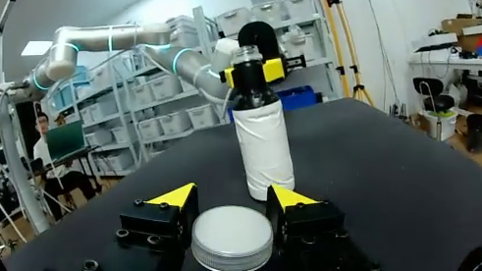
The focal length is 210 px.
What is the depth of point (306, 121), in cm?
60.3
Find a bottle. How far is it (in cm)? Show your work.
Location: (259, 117)
Edges: (236, 126), (283, 117)
Apparent size = sqrt((283 - 236)**2 + (126 - 117)**2) = 48 px
Actual size ~ 5.7 cm
Depth = focal length * actual size / apparent size = 210 * 5.7 / 48 = 24.9 cm
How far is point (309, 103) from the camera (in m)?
1.790
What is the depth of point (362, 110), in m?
0.517
